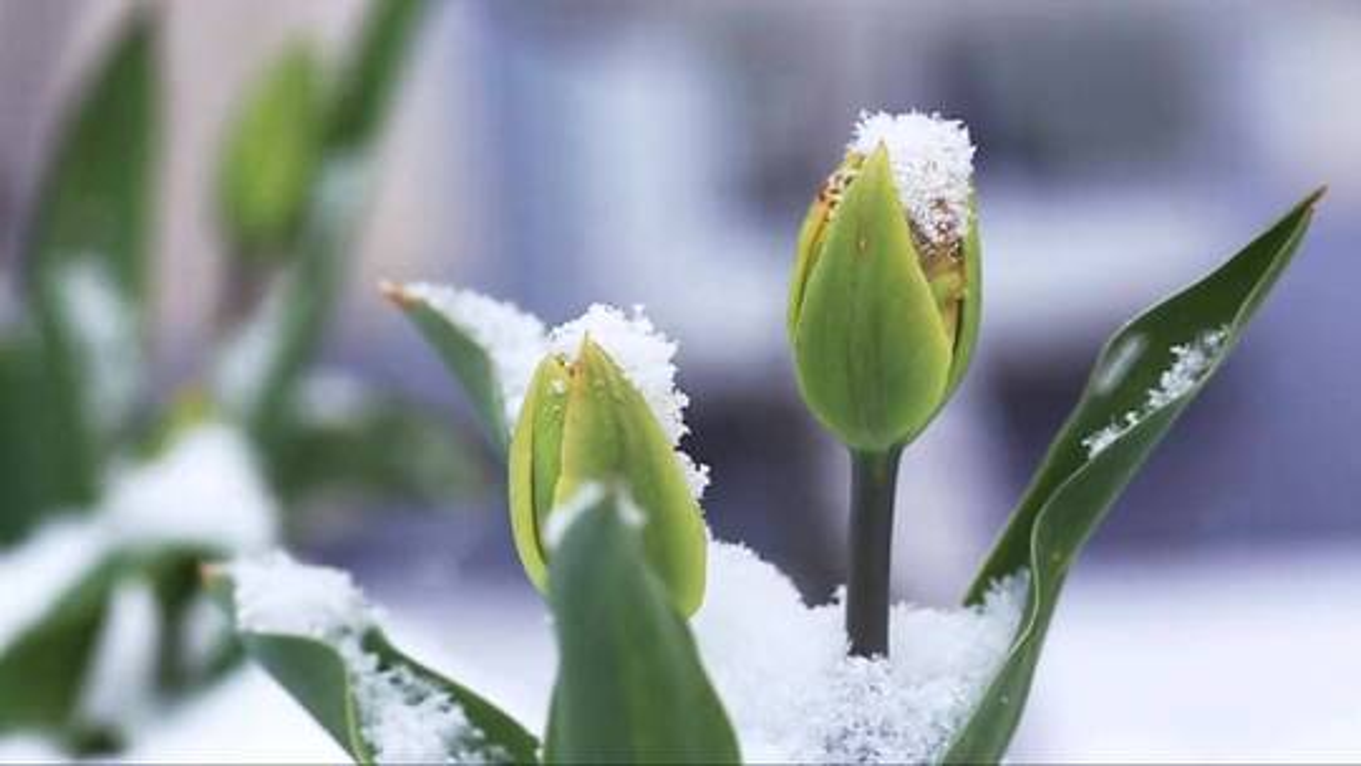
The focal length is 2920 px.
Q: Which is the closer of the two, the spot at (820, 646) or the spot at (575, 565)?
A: the spot at (575, 565)
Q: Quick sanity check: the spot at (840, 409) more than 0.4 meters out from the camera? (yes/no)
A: yes
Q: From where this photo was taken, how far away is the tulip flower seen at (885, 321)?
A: 0.613 meters
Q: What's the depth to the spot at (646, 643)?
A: 0.572 meters
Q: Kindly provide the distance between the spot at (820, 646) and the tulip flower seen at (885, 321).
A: 0.092 meters
